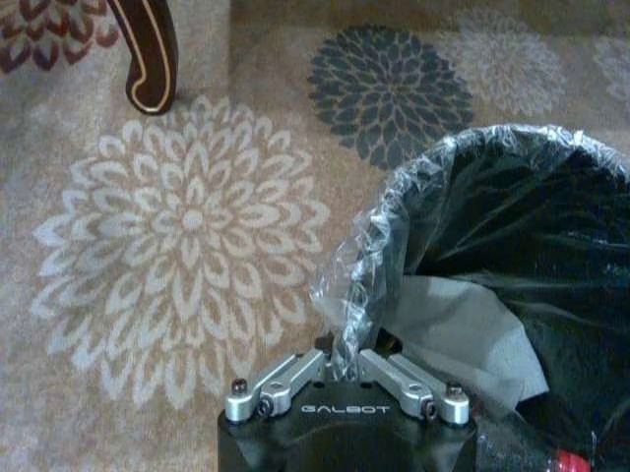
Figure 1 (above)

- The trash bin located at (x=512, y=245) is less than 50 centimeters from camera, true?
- yes
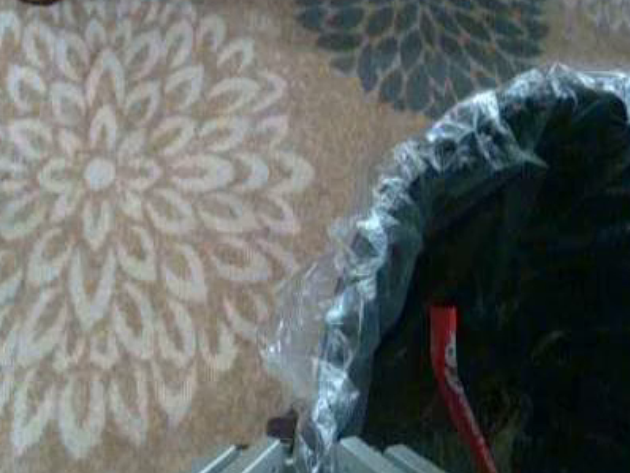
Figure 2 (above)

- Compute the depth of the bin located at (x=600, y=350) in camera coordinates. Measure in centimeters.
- 28.4 centimeters
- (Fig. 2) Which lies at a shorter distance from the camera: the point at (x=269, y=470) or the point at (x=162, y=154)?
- the point at (x=269, y=470)
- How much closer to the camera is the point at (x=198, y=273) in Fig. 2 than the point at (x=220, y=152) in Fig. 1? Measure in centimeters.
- 8.0 centimeters
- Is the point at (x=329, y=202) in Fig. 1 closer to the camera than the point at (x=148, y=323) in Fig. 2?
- no
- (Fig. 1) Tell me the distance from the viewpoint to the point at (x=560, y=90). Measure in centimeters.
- 77.0 centimeters
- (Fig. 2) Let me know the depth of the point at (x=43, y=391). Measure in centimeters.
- 42.9 centimeters
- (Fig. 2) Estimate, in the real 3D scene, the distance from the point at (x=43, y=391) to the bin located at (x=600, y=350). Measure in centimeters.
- 42.1 centimeters
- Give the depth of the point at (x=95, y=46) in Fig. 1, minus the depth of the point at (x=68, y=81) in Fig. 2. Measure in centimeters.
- 9.6 centimeters
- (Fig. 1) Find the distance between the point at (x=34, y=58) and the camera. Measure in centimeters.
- 61.8 centimeters
